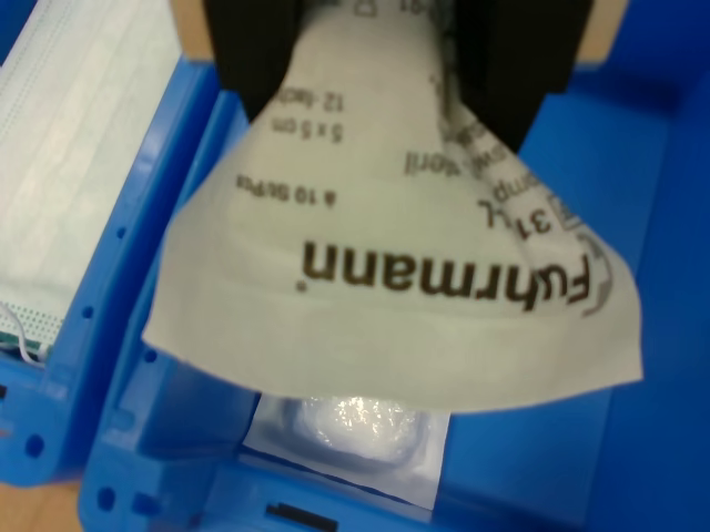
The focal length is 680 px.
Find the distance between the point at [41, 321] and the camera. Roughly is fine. 25 cm
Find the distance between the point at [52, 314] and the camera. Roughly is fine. 25 cm
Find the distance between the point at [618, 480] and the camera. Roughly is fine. 23 cm
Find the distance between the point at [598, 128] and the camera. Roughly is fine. 29 cm
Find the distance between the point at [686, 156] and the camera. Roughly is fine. 26 cm
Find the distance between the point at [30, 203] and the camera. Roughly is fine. 27 cm
